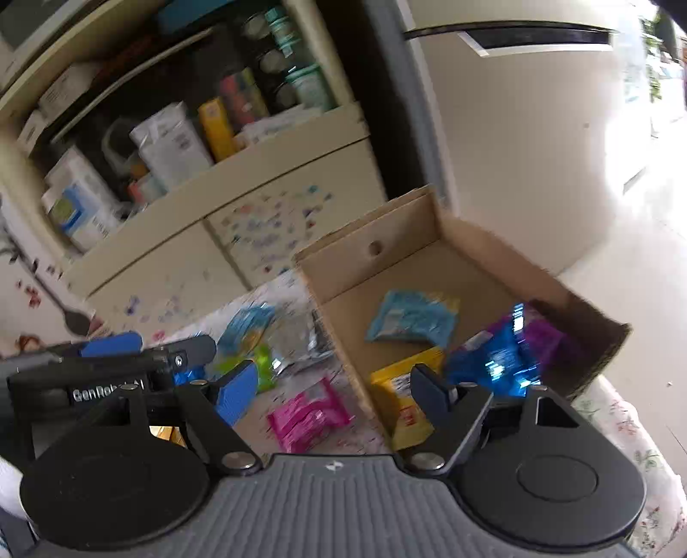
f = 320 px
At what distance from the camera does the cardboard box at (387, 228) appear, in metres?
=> Around 0.338 metres.
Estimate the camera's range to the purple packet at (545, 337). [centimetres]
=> Estimated at 19.8 centimetres.
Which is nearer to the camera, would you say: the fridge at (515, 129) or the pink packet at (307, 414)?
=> Going with the pink packet.
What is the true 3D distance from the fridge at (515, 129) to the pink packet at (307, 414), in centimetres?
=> About 40.6 centimetres apart.
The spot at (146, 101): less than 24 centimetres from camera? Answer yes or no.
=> No.
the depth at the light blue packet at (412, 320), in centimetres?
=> It's roughly 29.9 centimetres from the lens.
